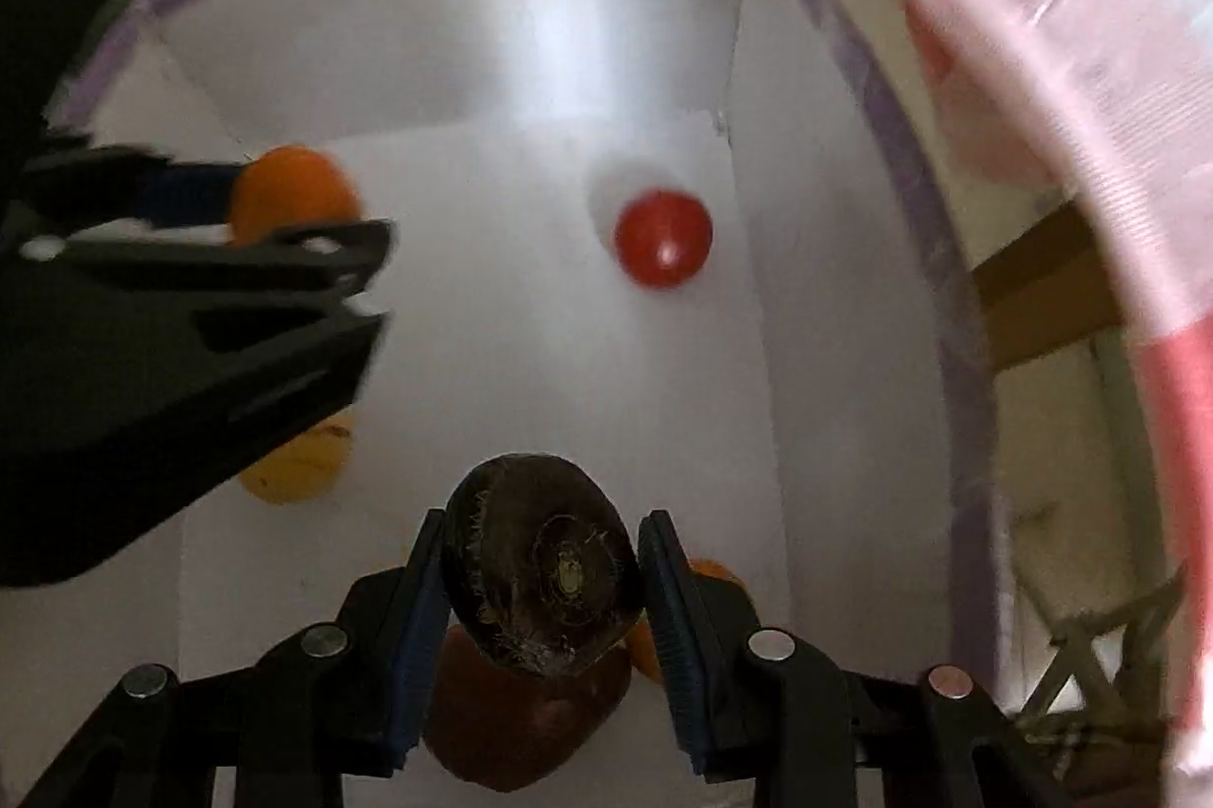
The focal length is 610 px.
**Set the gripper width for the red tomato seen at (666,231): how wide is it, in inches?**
1.4 inches

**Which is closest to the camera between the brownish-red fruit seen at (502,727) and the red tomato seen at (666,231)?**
the brownish-red fruit

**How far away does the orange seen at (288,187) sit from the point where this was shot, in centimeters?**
14.2 centimeters

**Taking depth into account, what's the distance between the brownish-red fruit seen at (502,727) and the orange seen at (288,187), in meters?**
0.156 meters

